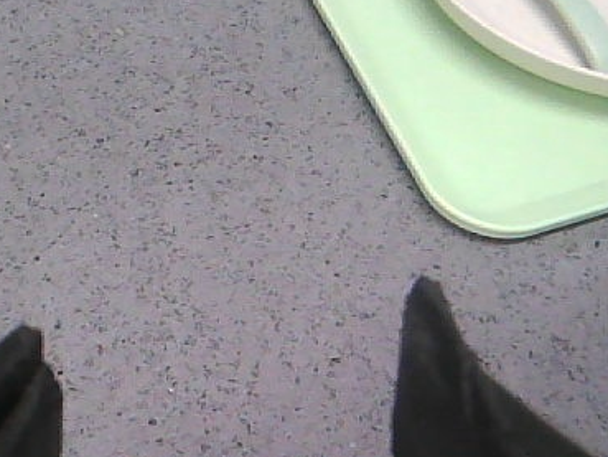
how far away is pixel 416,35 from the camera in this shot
409 mm
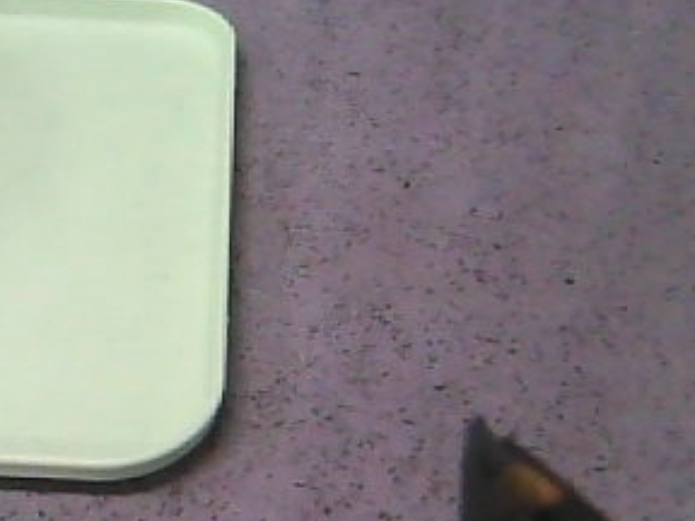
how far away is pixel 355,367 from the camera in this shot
369 mm
